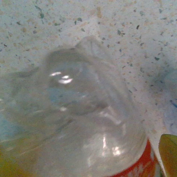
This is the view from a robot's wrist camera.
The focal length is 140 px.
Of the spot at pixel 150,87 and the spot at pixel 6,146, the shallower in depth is the spot at pixel 6,146.
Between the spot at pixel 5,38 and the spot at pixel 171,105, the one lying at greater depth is the spot at pixel 171,105.
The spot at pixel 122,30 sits 10.3 cm from the camera.
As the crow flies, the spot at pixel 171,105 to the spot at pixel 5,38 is 13.1 cm.
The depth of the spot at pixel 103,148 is 10.4 cm.
